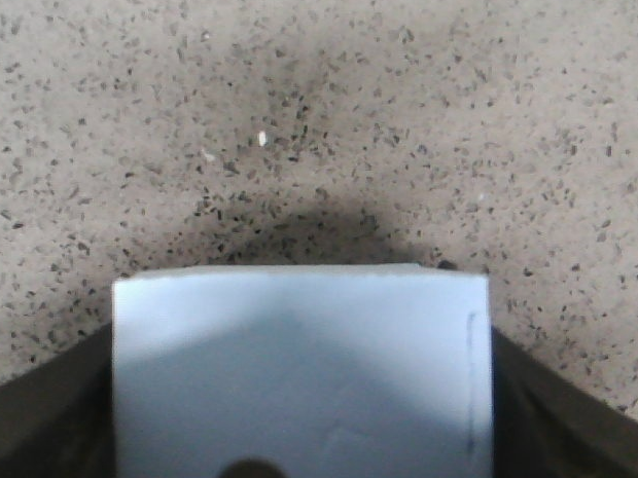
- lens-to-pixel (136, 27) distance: 140 mm
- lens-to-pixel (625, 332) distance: 146 mm
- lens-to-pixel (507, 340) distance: 94 mm
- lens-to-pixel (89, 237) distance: 137 mm
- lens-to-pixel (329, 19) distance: 143 mm
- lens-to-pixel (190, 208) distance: 139 mm
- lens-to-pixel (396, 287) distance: 80 mm
